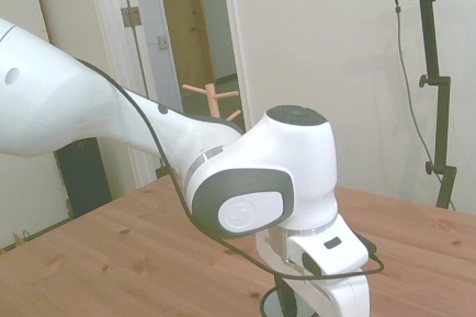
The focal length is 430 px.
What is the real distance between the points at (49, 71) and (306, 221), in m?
0.30
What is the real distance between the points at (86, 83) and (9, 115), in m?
0.07
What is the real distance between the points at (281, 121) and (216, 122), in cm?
12.7
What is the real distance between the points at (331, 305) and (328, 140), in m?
0.19
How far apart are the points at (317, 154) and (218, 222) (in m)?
0.13
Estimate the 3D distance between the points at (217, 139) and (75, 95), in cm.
17.2
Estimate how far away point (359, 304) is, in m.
0.48
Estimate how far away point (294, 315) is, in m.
0.64
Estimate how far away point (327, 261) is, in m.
0.47
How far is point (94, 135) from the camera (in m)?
0.48
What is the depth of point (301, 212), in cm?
48.9
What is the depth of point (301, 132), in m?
0.46
